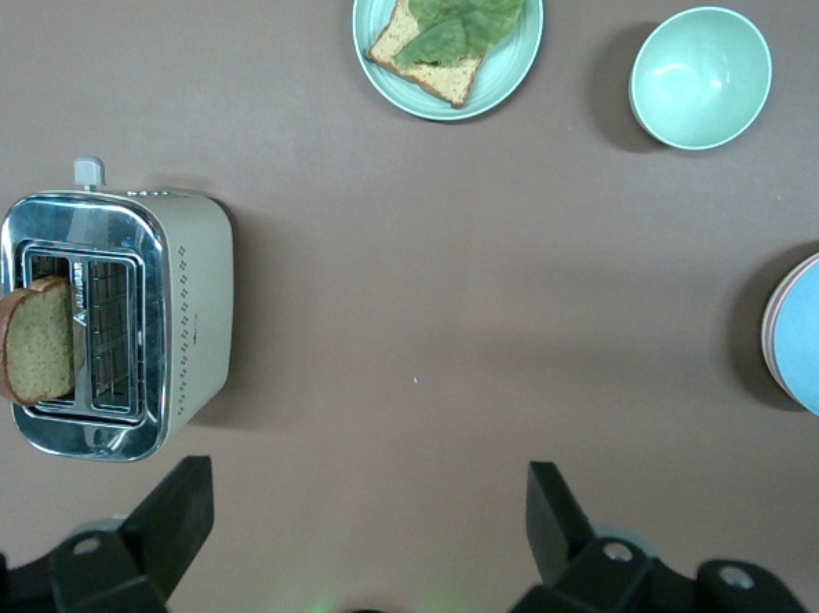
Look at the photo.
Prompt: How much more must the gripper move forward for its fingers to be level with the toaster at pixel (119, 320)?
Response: 33.4 centimeters

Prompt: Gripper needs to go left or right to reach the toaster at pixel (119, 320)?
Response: left

